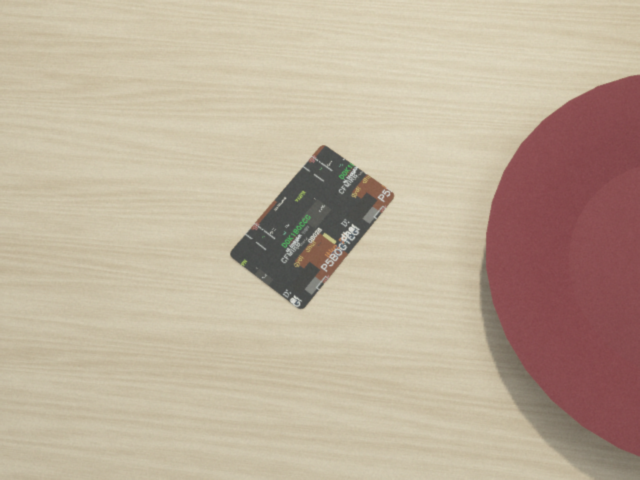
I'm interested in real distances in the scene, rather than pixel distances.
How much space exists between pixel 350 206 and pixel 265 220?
0.05 m

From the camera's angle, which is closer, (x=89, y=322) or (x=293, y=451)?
(x=293, y=451)

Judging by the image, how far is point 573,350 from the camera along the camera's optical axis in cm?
45.3

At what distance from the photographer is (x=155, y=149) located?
1.708 feet

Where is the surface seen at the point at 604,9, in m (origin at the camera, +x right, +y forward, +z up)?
(0.171, 0.528, 0.139)

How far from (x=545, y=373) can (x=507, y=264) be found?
60mm

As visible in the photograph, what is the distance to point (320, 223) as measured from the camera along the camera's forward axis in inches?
19.55

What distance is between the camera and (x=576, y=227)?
0.48 meters

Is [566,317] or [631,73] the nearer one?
[566,317]

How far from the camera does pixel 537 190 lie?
18.84 inches

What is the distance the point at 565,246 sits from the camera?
477 mm

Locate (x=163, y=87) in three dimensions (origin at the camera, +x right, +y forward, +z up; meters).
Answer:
(-0.095, 0.534, 0.093)

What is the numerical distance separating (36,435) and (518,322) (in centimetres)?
26.2

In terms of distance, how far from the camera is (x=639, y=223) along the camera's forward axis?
479 millimetres

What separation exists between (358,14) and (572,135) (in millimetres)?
152

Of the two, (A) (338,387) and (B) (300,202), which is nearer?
(A) (338,387)

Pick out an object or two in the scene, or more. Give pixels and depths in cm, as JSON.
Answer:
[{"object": "card", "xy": [312, 226], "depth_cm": 49.6}]

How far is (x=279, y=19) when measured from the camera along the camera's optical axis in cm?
54.3
